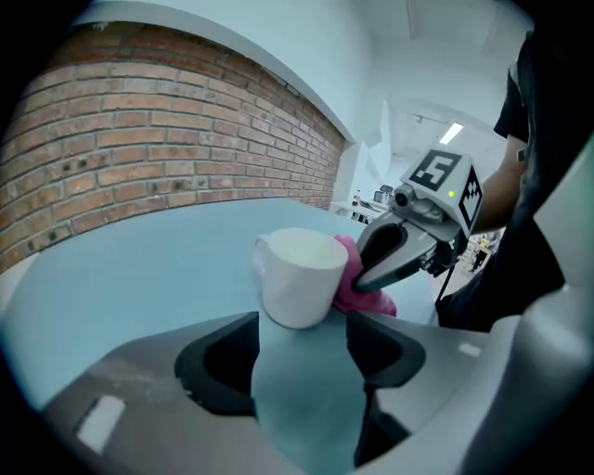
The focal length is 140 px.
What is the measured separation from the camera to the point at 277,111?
0.557 metres

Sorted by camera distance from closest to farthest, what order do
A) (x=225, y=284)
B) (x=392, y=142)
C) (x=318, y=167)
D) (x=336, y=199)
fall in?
(x=225, y=284) < (x=318, y=167) < (x=336, y=199) < (x=392, y=142)

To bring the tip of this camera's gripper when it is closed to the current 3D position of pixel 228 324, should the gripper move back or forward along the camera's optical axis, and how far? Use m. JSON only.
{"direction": "back", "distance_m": 0.049}

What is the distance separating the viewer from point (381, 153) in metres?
2.419

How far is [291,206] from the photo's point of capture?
2.283 feet

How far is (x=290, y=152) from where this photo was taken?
2.493 feet

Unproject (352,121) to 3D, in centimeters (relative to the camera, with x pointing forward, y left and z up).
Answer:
(90.9, -44.5, 100.5)

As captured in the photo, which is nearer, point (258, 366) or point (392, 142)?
point (258, 366)

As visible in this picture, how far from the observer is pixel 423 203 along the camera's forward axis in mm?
121

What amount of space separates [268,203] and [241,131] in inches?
13.94

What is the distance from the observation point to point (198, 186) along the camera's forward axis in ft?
1.490

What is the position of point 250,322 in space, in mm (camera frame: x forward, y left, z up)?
(72, 28, -47)

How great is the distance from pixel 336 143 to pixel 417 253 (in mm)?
1355

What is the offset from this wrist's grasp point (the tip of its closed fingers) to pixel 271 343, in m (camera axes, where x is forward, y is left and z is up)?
(0.018, 0.037, -0.056)

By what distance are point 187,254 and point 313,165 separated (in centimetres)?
101.9

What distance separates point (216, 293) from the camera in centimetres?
17.1

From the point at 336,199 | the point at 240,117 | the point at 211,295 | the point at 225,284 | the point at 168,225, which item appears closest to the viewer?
the point at 211,295

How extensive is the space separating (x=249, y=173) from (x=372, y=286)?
0.687 meters

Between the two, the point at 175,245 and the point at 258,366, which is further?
the point at 175,245

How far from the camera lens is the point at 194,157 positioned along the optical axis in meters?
0.396

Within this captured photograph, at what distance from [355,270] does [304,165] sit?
0.951 metres

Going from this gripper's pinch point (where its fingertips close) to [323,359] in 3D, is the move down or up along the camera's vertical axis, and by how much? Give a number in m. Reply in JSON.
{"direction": "down", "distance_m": 0.072}

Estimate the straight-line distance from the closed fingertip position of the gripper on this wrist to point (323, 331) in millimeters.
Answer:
72

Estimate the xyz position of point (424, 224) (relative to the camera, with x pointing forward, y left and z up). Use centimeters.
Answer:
(11.9, -13.4, 1.8)

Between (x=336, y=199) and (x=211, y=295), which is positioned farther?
(x=336, y=199)

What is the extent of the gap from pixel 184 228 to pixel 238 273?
234mm

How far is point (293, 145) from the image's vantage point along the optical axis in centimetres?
74.9
